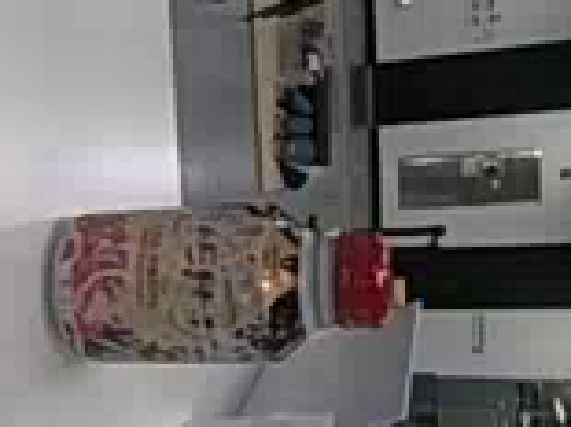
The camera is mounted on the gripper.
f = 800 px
Query: How far is the surface at x=197, y=230 from me, looking through this camera? Answer in a sentence.
Result: From the viewpoint of this photo, the surface at x=197, y=230 is 32 centimeters away.
Query: Estimate how far from the lens the surface at x=64, y=104 is. Answer in a sentence.
Result: The distance from the camera to the surface at x=64, y=104 is 36 centimeters.
Query: Compute the depth of the surface at x=351, y=322 in camera coordinates. Answer in a sentence.
Result: The surface at x=351, y=322 is at a depth of 32 centimeters.
Query: What depth does the camera see the surface at x=20, y=417 at? Answer in a sentence.
Result: The surface at x=20, y=417 is at a depth of 30 centimeters.
